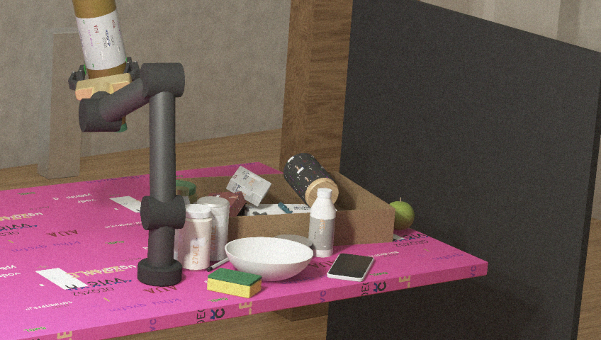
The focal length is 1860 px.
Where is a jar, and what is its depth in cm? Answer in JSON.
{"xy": [308, 178], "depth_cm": 400.3}
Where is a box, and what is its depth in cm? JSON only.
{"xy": [249, 185], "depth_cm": 397.5}
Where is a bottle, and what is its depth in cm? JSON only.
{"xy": [100, 39], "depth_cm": 389.1}
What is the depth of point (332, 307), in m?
4.795
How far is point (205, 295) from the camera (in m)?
3.548
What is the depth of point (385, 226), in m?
3.956
